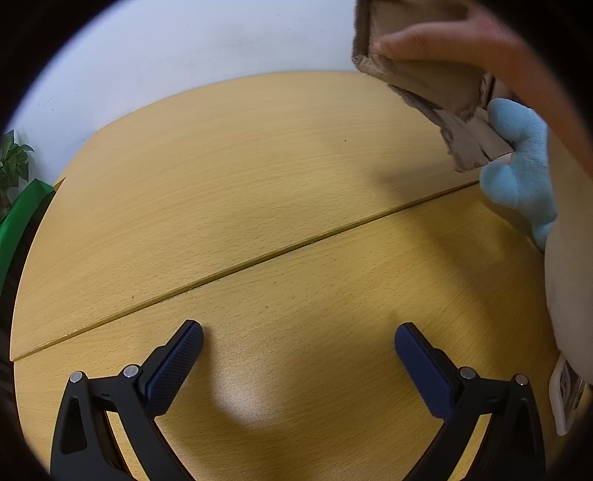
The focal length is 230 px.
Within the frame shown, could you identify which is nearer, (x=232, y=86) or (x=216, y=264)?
(x=216, y=264)

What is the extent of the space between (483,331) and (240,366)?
0.151 metres

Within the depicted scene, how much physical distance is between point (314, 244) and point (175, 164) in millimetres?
186

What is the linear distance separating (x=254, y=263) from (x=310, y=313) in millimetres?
46

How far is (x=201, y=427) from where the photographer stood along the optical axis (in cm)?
8.2

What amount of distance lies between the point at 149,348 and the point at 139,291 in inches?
1.65

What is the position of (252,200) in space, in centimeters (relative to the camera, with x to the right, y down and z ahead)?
(-3.5, -4.3, 17.1)

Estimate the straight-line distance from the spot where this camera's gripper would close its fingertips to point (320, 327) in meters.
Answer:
0.020

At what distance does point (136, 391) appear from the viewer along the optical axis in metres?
0.052

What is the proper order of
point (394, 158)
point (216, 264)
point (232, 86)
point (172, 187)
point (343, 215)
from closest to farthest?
point (216, 264) < point (343, 215) < point (172, 187) < point (394, 158) < point (232, 86)

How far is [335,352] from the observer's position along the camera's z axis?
0.107m

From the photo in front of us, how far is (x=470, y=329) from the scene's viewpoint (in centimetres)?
10.9

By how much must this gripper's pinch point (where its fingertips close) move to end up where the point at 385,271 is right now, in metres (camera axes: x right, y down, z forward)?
(0.055, -0.025, 0.005)

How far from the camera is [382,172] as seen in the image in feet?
0.650

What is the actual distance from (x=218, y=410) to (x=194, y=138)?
30.2 centimetres

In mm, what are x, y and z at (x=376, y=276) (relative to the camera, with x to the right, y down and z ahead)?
(48, 13, 133)

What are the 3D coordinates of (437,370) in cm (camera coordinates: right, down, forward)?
(5.0, 4.1, 6.3)

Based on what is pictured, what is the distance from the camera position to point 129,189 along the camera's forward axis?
0.192 m

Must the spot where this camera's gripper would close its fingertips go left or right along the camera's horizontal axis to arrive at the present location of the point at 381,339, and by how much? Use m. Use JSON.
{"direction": "right", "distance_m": 0.045}

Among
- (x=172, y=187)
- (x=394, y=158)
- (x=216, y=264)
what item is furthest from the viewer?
(x=394, y=158)

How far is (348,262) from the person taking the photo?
0.139 meters

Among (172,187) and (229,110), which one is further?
(229,110)

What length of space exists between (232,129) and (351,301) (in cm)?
26.3

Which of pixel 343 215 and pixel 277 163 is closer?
pixel 343 215

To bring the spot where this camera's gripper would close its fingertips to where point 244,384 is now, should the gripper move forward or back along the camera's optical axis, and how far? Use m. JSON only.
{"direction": "back", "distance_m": 0.034}

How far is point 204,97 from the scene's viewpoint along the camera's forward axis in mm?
420

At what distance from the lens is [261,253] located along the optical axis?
0.466 feet
